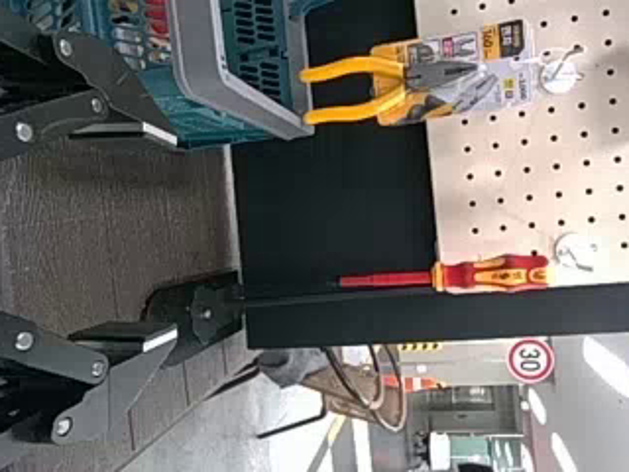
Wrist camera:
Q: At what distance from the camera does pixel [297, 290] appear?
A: 54.0 centimeters
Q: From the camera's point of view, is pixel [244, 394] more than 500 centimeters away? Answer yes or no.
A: no
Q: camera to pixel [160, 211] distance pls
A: 44.3 centimeters
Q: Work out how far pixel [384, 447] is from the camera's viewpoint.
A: 423.8 centimeters
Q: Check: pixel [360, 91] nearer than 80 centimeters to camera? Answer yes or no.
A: yes
